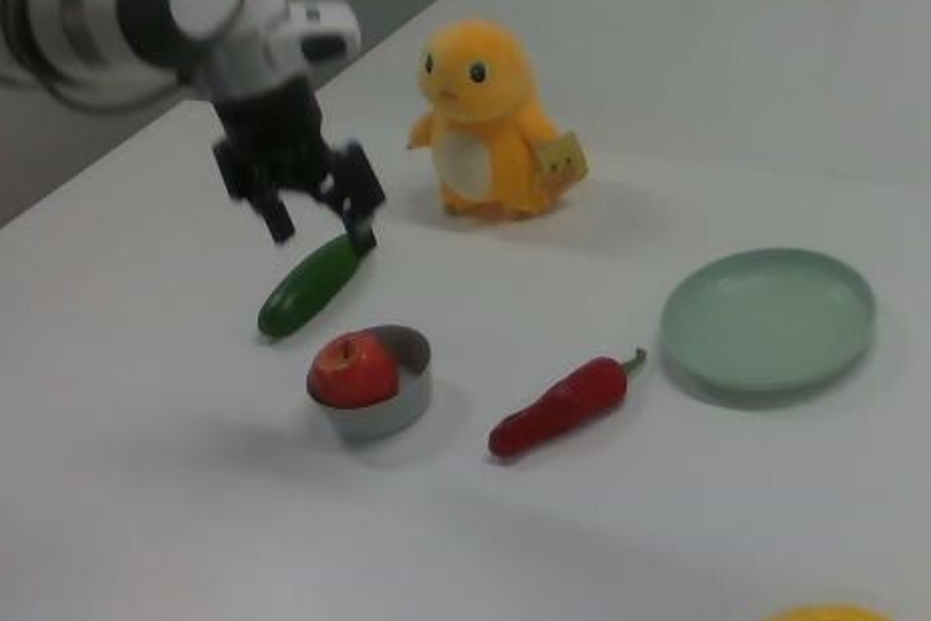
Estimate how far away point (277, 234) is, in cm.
104.7
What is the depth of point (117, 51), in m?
0.78
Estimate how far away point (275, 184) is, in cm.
100.0
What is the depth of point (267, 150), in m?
0.94
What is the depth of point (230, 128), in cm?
93.8
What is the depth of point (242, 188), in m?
1.03
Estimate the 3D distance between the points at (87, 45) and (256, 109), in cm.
15.5
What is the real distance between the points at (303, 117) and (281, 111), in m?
0.02
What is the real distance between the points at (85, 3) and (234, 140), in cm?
19.1
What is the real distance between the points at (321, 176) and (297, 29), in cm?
12.7
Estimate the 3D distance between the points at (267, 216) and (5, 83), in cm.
24.7
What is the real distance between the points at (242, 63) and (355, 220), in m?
0.16
